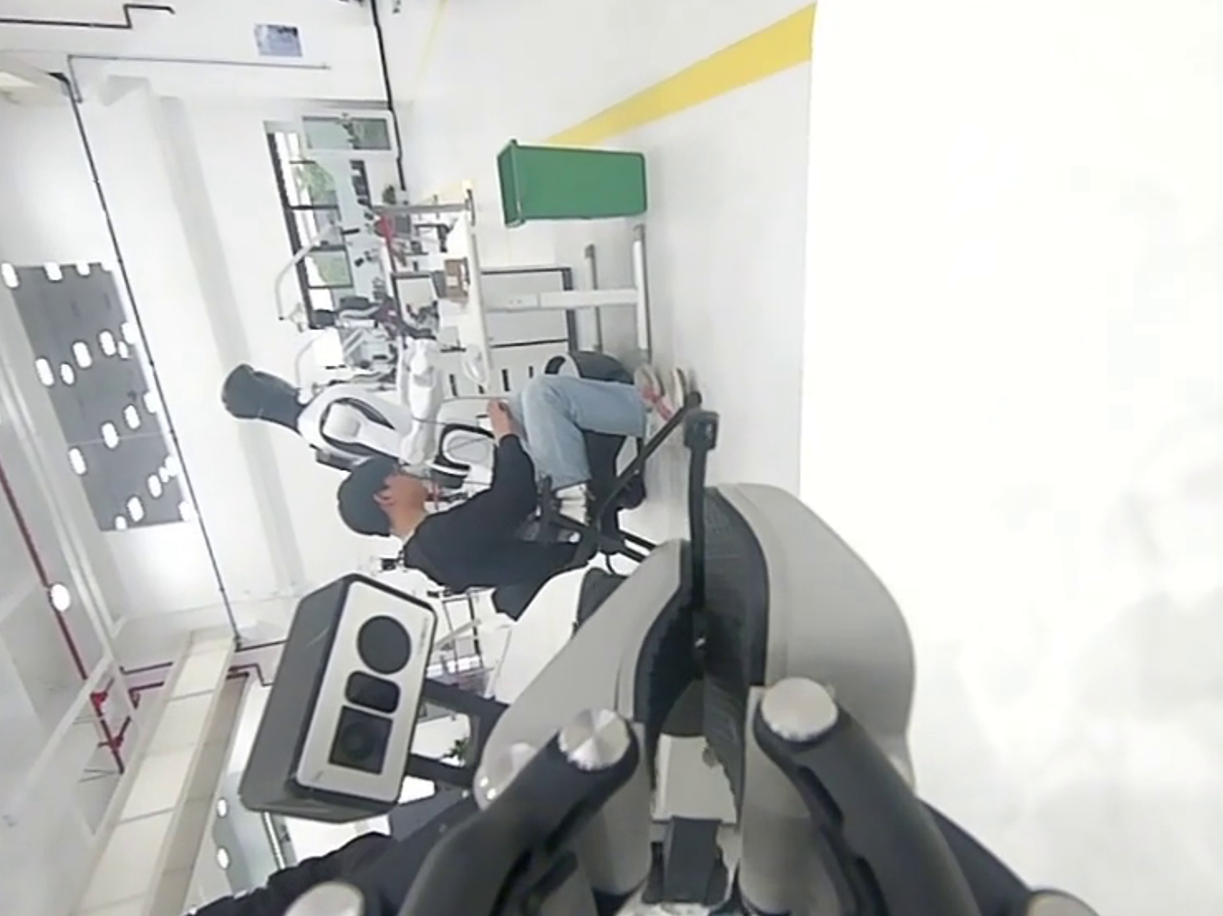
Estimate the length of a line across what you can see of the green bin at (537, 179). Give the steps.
Actual size ≈ 49.4 cm
Opposite edges: (500, 184), (644, 175)
Apparent size = sqrt((644 - 500)^2 + (184 - 175)^2) = 144 px
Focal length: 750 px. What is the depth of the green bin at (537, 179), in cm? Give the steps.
Depth = focal length * actual size / apparent size = 750 * 49.4 / 144 = 257.3 cm
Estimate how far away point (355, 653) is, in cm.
22.6
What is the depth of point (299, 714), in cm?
21.2
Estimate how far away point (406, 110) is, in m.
5.977
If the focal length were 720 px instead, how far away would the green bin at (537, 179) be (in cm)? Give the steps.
Depth = focal length * actual size / apparent size = 720 * 49.4 / 144 = 247.0 cm
